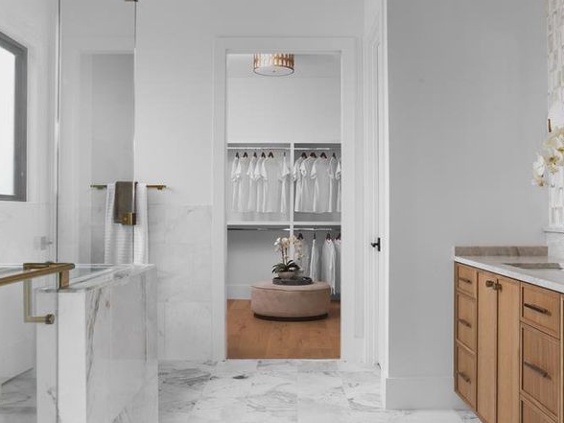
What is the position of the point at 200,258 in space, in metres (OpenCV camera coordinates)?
(-0.57, 0.33, 4.29)

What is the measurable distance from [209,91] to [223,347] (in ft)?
5.96

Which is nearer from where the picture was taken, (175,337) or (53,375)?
(53,375)

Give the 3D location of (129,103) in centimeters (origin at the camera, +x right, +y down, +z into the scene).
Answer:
(-61, -43, 244)

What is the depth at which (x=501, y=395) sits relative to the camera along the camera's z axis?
245 centimetres

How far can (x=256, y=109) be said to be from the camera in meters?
6.80

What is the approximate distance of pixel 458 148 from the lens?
10.5 ft

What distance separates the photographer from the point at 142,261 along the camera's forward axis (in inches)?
145

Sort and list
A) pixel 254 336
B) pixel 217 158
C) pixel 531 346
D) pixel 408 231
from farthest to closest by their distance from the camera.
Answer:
pixel 254 336 > pixel 217 158 > pixel 408 231 > pixel 531 346

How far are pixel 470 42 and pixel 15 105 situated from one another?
2.45 metres

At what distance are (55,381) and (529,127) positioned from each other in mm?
2654

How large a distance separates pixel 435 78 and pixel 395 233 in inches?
34.0

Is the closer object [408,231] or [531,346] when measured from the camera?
[531,346]

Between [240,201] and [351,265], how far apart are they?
8.95 ft

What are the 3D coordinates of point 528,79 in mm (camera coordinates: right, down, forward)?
(1335, -715, 3213)

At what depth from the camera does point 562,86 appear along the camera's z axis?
3034 mm

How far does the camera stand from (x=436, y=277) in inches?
127

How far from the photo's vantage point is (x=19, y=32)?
1.57 meters

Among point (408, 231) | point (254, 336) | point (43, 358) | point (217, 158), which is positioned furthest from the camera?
point (254, 336)

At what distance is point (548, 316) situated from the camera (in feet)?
6.50

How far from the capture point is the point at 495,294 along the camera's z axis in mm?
2520

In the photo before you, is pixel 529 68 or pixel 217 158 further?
pixel 217 158

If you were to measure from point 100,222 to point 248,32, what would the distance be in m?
2.56
